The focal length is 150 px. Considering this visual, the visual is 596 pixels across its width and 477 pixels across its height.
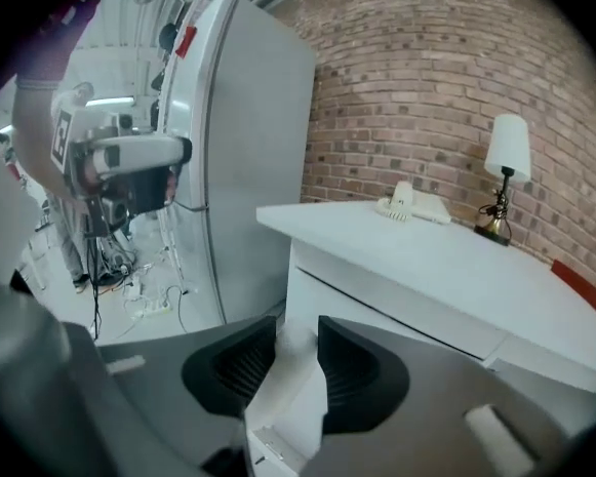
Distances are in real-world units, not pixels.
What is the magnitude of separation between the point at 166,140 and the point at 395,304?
268mm

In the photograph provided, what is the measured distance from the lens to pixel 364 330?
78mm

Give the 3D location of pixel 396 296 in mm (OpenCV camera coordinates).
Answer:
(103, 60, 140)

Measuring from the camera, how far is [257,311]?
0.77m

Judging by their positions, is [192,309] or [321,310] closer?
[321,310]

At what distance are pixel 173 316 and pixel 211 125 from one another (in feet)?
3.55

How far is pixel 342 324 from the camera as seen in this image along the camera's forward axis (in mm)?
88

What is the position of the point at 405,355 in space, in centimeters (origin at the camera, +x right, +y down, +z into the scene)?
(4.6, 4.9, 4.8)

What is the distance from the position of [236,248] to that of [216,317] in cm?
31.9

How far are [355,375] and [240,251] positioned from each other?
0.60 m

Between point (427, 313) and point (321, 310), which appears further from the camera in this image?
point (321, 310)

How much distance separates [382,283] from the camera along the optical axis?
0.15 metres

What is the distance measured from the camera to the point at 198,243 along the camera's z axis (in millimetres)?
465

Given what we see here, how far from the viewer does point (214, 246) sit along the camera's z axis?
507 mm

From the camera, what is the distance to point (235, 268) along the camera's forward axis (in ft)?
1.96

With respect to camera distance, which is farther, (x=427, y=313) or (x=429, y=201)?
(x=429, y=201)

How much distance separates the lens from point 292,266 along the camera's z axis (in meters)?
0.24
